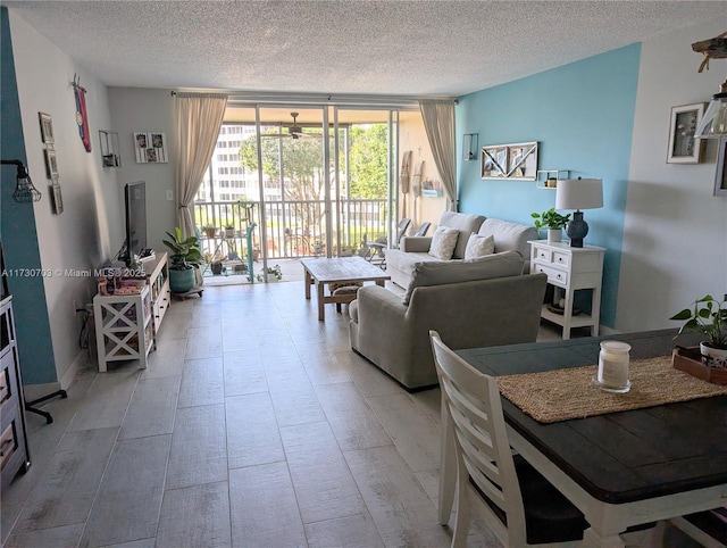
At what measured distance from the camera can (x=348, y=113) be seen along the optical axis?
7.00m

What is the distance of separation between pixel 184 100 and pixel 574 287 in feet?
15.9

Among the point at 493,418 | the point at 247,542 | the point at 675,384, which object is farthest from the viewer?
the point at 247,542

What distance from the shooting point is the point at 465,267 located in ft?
10.4

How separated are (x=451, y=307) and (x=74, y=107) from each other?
3565 millimetres

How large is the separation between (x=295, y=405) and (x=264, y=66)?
3.16 metres

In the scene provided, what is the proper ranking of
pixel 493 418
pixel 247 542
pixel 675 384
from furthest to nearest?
pixel 247 542 > pixel 675 384 > pixel 493 418

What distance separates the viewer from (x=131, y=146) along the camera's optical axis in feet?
19.1

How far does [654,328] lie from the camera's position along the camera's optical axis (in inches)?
151

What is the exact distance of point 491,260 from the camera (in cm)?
326

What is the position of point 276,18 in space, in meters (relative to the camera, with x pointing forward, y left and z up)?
(3.11, 0.55, 1.62)

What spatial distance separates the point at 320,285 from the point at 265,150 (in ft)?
9.33

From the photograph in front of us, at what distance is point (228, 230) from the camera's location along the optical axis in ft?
21.2

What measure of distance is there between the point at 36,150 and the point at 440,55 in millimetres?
3135

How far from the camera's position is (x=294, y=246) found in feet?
25.2

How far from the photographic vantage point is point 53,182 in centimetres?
338

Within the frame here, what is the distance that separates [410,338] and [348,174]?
429 cm

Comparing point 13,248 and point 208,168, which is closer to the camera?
point 13,248

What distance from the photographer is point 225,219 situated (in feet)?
22.2

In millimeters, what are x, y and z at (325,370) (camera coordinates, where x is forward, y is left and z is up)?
(3682, 286, -722)

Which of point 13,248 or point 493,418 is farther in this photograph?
point 13,248

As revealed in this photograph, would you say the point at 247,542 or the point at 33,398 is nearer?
the point at 247,542

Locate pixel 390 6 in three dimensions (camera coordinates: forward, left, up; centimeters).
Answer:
(289, -16, 158)
